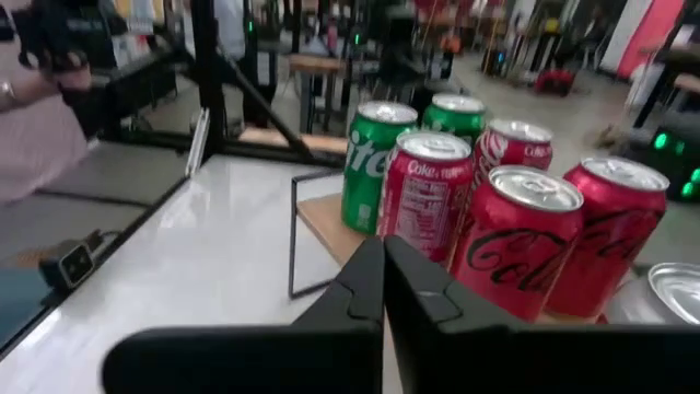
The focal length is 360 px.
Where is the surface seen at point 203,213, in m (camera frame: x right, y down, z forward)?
(-0.252, 0.030, 0.627)

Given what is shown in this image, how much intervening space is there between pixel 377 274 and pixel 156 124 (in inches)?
39.15

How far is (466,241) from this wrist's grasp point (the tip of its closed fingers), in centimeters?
13.6

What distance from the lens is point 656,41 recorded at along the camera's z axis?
3.614 metres

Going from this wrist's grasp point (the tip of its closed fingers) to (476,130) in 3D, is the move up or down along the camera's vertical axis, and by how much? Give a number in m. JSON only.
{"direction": "up", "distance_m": 0.085}

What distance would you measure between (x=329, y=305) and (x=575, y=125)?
437.5cm

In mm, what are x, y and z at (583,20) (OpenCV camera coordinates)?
(2894, -2154, 4285)

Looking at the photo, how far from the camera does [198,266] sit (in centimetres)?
51.1

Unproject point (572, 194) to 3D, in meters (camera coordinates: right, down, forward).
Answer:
(0.132, -0.002, 0.205)

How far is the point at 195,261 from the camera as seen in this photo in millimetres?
522

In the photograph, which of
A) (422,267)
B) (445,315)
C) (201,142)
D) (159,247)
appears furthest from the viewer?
(201,142)

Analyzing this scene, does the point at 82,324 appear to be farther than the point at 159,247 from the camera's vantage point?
No

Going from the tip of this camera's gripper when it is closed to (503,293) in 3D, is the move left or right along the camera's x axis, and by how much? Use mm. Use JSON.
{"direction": "right", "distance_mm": 86}

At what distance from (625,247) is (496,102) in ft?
14.392

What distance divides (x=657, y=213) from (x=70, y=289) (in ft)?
1.959

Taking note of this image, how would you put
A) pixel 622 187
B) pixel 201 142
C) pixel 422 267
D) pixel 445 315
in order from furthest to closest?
pixel 201 142 > pixel 622 187 > pixel 422 267 > pixel 445 315

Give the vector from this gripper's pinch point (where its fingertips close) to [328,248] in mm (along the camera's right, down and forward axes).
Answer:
(-28, 32, 239)

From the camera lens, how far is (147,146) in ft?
2.784

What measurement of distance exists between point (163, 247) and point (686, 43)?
4.510 m

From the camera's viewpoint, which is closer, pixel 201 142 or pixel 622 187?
pixel 622 187

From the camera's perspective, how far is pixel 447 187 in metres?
0.245

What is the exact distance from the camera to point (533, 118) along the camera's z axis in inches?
146.67

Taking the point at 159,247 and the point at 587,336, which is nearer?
the point at 587,336

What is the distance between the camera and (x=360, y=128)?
0.309 metres

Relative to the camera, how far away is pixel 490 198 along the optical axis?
0.680 feet

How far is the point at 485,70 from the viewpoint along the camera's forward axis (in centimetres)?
469.2

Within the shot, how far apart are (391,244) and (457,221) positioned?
187mm
